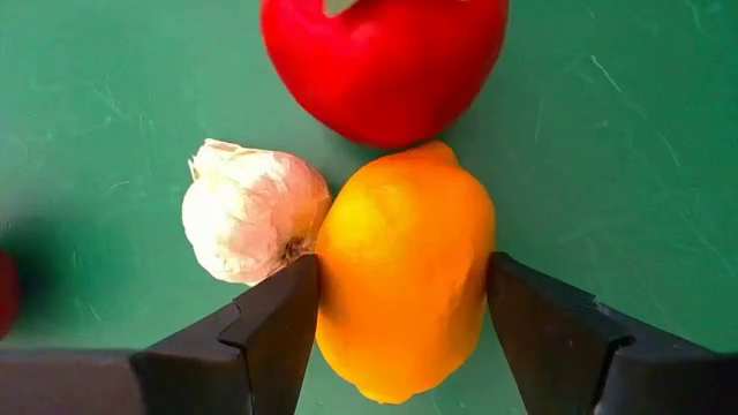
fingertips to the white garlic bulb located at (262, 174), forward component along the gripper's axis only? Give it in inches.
0.3 in
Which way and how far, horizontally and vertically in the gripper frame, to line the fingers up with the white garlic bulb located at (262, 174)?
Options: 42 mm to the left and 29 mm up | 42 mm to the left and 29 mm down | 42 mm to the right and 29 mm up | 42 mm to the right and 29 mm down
42 mm to the left and 29 mm up
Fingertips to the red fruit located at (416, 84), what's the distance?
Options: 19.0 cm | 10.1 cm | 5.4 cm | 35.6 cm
5.4 cm
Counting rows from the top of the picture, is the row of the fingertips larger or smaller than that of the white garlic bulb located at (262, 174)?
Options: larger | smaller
larger
